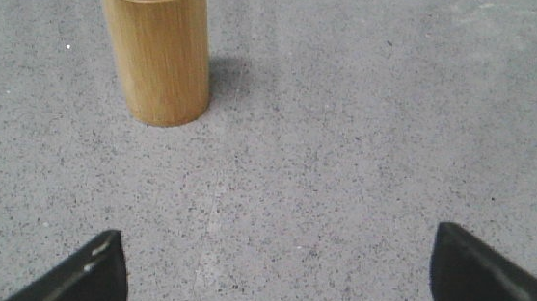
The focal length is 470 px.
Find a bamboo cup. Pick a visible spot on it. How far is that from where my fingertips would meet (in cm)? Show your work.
Where the fingertips would meet: at (289, 262), depth ≈ 11.7 cm
Bamboo cup: at (157, 28), depth ≈ 36.2 cm
Ahead = object depth − fingertip depth = 36.2 − 11.7 = 24.5 cm
Right of the fingertips ≈ -9.4 cm
Down from the fingertips ≈ -11.1 cm
Straight-line distance = √(ahead² + right² + down²) = √(24.5² + (-9.4)² + (-11.1)²) = 28.5 cm
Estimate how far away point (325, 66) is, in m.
0.52
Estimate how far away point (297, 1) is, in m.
0.62
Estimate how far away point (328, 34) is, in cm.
57.2
